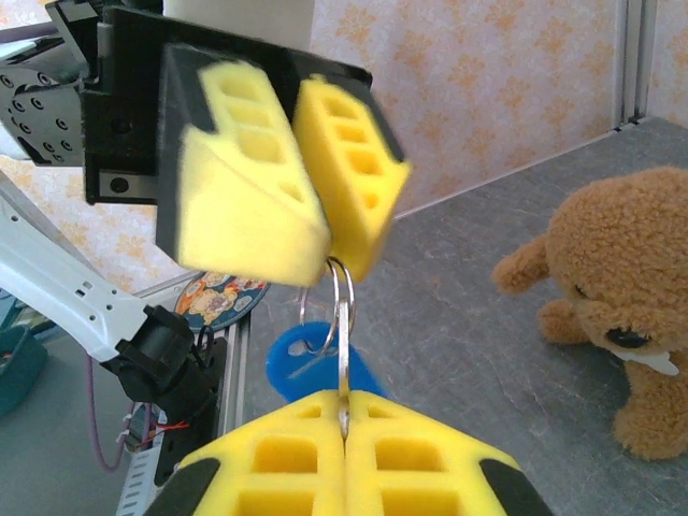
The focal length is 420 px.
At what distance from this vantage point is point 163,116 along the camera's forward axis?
0.356 feet

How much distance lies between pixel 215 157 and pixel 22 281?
39.8 centimetres

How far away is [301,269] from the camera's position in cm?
9.2

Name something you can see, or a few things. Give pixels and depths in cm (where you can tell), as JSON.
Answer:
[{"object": "pale silvery key", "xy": [342, 359]}, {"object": "silver keyring", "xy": [342, 282]}, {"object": "blue-headed key", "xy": [314, 363]}, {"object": "brown teddy bear", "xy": [618, 312], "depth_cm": 25.1}]

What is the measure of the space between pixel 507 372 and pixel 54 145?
41.7cm

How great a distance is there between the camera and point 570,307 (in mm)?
402

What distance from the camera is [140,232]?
0.738 meters

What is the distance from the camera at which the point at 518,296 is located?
1.607 feet

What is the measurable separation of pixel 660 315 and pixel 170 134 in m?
0.272

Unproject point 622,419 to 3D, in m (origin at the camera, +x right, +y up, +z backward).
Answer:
(0.219, -0.132, -0.332)

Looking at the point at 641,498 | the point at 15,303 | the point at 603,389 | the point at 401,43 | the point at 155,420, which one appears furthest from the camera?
the point at 15,303

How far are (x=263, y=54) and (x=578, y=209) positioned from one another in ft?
0.753

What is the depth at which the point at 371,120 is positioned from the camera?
0.129 metres

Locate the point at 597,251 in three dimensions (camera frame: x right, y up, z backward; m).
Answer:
(0.154, 0.002, -0.259)

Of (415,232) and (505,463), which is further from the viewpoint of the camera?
(415,232)

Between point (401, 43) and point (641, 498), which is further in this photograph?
point (401, 43)

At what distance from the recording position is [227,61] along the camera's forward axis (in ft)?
0.384

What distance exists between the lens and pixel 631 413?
1.078 ft
